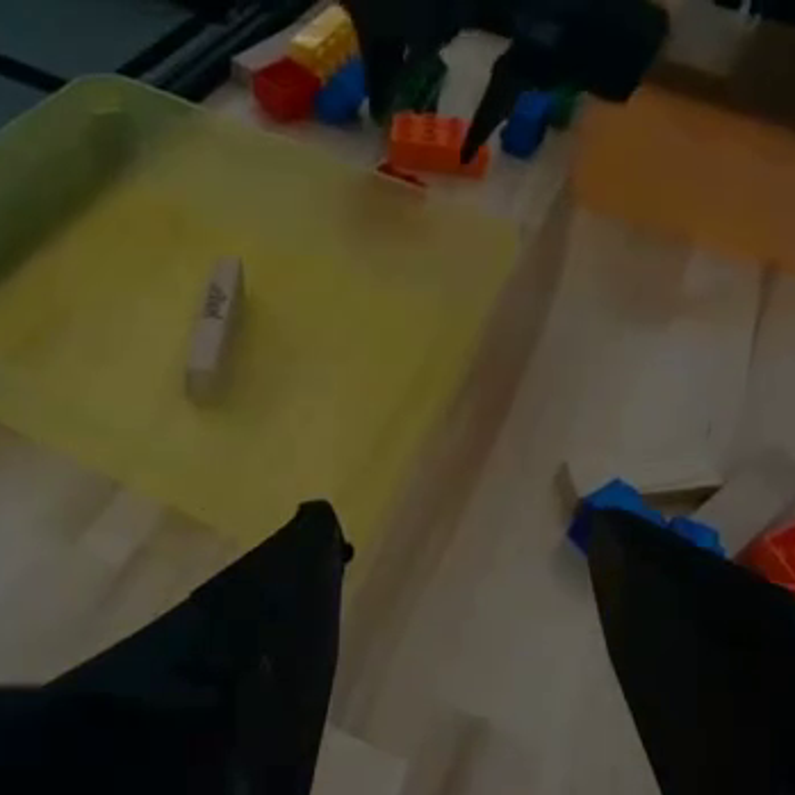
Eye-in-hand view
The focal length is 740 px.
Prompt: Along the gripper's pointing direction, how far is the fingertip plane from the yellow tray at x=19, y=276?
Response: Approximately 0.293 metres

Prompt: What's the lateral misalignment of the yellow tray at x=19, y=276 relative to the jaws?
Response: Left 0.218 metres

